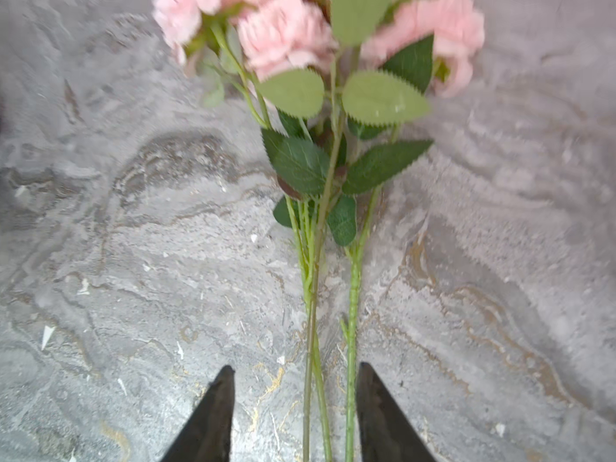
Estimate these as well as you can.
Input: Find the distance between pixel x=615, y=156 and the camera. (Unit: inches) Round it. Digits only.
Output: 8
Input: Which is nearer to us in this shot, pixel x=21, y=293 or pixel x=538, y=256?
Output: pixel x=538, y=256
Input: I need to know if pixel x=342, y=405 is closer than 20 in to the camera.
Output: Yes.
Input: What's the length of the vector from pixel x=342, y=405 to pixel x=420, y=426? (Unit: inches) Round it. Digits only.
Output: 2
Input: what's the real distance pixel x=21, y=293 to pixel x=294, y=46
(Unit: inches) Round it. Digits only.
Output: 12
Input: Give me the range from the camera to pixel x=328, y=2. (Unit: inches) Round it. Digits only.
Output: 7
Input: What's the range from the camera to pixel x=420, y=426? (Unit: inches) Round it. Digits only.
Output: 8
